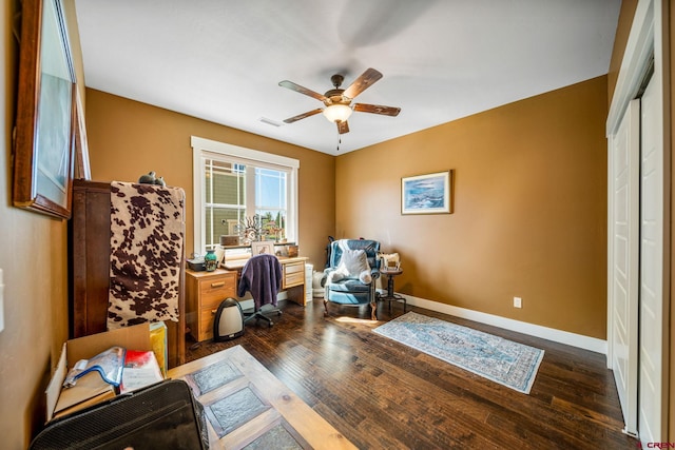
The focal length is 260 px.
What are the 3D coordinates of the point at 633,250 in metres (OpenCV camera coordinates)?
(1.69, 0.14, 1.47)

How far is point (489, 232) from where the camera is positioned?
10.4 ft

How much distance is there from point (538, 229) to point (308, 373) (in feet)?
9.18

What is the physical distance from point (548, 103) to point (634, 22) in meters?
1.75

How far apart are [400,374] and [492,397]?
2.17ft

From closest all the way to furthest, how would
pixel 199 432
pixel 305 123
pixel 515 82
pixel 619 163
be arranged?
pixel 199 432, pixel 619 163, pixel 515 82, pixel 305 123

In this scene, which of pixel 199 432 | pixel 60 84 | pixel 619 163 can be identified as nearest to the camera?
pixel 199 432

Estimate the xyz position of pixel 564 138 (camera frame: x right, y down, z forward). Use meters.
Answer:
(2.32, -0.88, 2.63)

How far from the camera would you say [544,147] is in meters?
2.76

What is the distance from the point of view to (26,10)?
2.16 ft

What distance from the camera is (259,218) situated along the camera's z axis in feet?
13.3

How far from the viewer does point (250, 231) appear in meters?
3.89

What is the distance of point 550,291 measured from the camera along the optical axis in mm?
2746

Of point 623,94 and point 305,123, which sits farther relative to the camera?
point 305,123

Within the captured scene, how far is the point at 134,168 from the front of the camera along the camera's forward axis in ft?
9.36

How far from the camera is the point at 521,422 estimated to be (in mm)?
1652

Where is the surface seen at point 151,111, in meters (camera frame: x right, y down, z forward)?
(-2.14, -1.31, 2.96)

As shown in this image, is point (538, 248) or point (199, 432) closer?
point (199, 432)

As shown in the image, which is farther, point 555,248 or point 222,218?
point 222,218

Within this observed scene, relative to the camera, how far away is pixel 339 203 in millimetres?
5039

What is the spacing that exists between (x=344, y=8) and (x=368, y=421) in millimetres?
2665

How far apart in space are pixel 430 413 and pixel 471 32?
8.80 ft

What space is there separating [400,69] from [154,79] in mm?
2296
